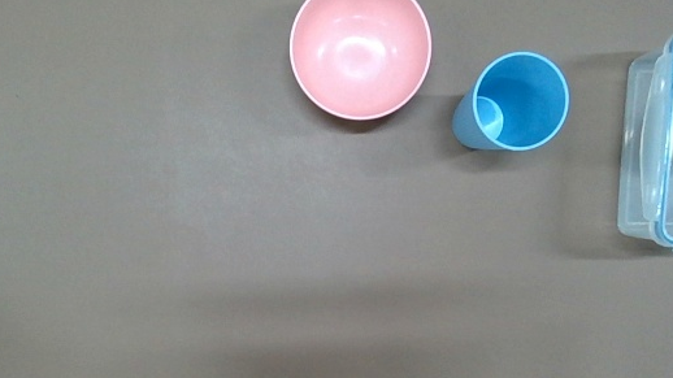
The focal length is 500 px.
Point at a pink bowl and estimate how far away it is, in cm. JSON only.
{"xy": [360, 40], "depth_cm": 51.2}
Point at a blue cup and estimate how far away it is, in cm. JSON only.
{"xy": [516, 105], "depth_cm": 50.0}
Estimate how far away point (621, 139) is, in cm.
53.6
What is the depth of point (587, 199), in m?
0.542
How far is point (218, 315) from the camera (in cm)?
55.3
